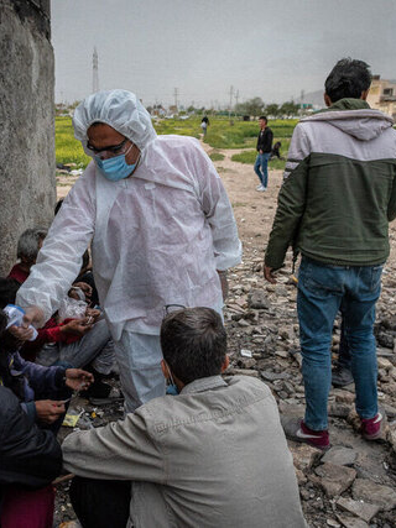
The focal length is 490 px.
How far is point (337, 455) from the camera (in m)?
2.59
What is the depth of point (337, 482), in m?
2.43
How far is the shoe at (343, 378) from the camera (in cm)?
329.7
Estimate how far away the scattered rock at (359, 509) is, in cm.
227.3
